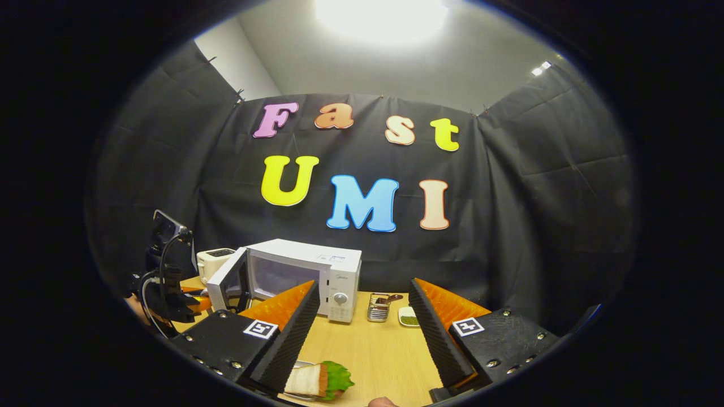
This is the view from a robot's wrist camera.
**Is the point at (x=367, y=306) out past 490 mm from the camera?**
Yes.

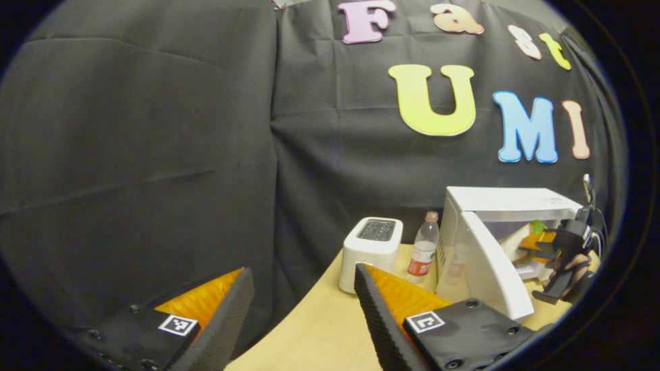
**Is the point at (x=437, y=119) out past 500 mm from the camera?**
Yes.

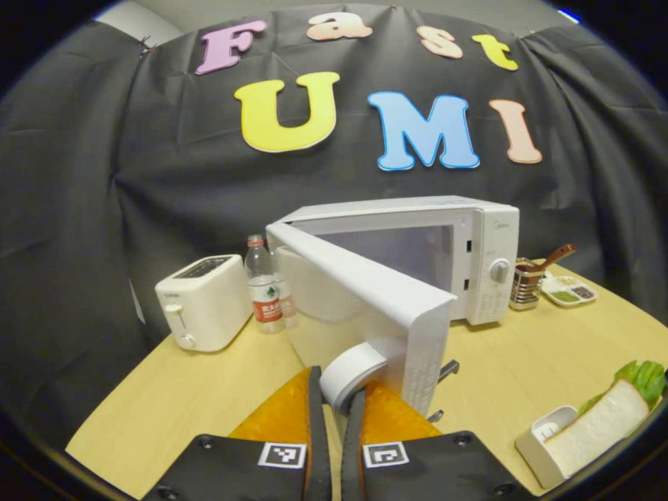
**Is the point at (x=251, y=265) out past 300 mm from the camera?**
Yes.

